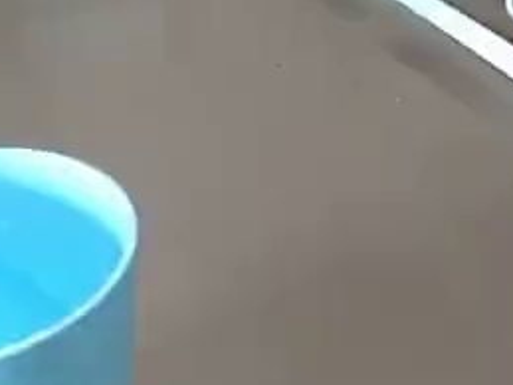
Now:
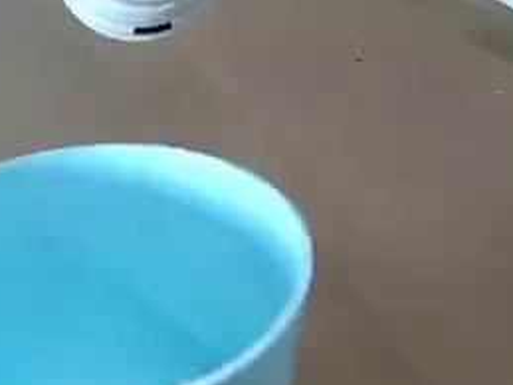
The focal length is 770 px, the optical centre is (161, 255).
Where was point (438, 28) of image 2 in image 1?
[359, 38]
